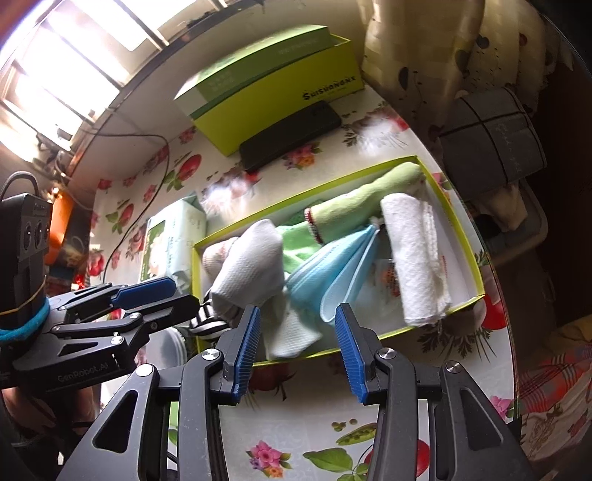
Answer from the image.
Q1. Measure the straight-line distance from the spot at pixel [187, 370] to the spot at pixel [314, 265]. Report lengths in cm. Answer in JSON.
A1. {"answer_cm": 12.8}

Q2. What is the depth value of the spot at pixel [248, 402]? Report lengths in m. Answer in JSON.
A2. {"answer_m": 0.214}

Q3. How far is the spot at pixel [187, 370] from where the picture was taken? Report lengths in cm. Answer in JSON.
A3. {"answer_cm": 6.7}

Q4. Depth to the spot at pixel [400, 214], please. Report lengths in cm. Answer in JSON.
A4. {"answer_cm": 15.8}

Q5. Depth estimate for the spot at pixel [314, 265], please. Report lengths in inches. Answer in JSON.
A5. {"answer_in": 7.0}

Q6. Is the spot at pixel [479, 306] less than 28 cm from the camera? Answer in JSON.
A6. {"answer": true}

